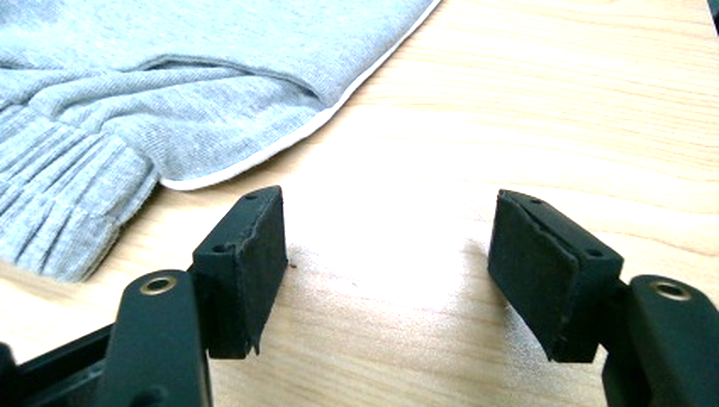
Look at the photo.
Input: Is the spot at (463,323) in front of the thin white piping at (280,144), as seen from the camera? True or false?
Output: true
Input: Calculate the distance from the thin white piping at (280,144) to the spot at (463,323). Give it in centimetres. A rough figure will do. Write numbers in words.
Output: eight centimetres
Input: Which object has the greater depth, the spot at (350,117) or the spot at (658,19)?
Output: the spot at (658,19)
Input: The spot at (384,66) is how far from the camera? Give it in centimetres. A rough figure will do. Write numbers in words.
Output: fifteen centimetres
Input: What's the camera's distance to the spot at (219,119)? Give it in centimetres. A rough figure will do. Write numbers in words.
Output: twelve centimetres
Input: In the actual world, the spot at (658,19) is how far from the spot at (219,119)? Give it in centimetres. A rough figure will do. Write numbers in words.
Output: nineteen centimetres
